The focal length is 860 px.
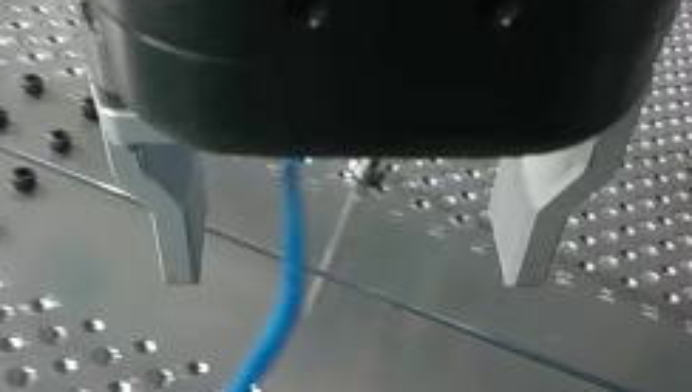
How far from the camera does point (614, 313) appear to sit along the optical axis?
38.5cm

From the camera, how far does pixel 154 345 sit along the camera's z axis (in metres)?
0.298

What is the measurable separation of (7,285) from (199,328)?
7.0 cm

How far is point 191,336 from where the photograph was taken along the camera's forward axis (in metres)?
0.306

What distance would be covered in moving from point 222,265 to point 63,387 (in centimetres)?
8.5

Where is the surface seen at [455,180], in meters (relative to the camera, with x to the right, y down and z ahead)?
(0.054, -0.008, 0.430)

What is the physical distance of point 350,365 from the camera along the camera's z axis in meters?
0.318

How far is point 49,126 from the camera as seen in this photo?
374 mm

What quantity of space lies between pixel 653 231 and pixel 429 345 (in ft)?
0.544

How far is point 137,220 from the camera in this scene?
1.129 ft

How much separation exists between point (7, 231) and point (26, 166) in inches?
1.38

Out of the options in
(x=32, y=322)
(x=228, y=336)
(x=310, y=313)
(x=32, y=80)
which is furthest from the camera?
(x=32, y=80)

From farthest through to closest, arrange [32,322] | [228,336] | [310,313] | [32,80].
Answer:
[32,80], [310,313], [228,336], [32,322]

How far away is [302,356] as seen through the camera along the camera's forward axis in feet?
1.031

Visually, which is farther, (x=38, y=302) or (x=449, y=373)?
(x=449, y=373)

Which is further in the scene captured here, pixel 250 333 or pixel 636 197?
pixel 636 197

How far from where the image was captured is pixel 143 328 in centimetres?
30.3

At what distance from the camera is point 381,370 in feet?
1.050

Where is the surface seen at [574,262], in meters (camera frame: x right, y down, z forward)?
(0.105, 0.031, 0.406)

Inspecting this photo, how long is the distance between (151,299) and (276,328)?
4.7 cm

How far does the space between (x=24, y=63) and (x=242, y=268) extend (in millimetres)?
159

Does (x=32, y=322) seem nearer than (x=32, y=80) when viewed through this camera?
Yes

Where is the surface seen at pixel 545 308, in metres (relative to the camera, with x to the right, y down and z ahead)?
(0.085, 0.048, 0.375)
